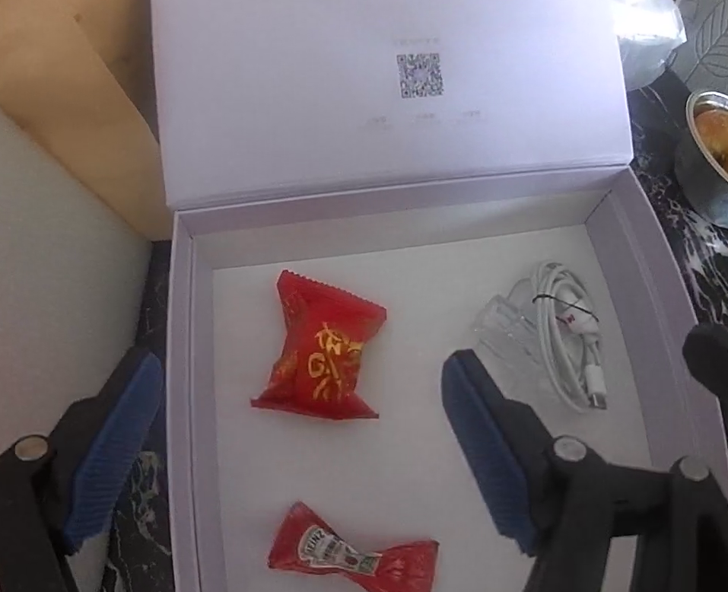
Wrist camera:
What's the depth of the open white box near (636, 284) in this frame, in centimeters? 21.4
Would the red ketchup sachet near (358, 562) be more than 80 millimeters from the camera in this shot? yes
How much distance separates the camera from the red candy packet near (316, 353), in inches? 7.5
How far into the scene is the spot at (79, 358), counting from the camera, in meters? 0.178
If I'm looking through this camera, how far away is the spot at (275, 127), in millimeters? 178
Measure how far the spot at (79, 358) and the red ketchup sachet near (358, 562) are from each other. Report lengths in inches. 5.8
